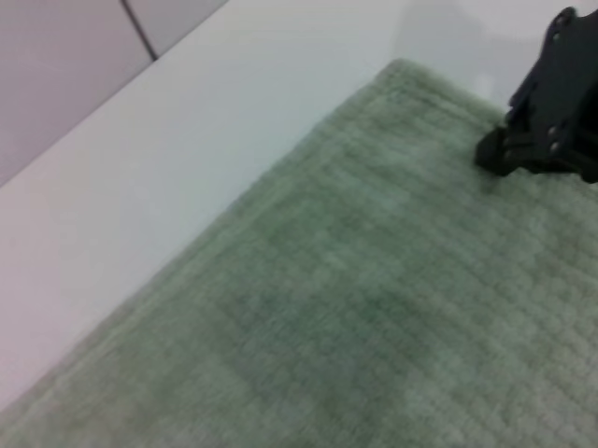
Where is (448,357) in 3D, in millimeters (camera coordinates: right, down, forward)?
(76, 63, 277)

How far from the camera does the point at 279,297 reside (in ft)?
0.99

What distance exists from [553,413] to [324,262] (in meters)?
0.13

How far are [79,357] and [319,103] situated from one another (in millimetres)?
206

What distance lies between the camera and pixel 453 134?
32.8 centimetres

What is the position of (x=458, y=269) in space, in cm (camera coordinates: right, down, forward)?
(8.5, 2.2, 29.5)

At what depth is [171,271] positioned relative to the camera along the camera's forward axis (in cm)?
32.1

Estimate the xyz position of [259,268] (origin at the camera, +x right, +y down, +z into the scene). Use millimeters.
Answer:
(-18, 23, 311)

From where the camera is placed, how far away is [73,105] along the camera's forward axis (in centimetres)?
37.8

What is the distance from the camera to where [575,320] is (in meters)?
0.28

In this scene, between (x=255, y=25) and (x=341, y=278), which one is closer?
(x=341, y=278)

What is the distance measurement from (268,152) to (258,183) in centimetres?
2.5

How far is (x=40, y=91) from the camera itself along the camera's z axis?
1.169 feet

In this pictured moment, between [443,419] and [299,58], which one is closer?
[443,419]

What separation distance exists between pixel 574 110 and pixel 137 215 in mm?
240

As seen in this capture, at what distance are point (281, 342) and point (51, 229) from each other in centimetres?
16.5

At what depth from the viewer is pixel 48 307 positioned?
325 mm

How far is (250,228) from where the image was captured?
32.4 centimetres

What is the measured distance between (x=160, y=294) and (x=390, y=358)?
0.423 ft

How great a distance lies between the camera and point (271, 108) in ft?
1.21

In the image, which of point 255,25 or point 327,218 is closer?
point 327,218
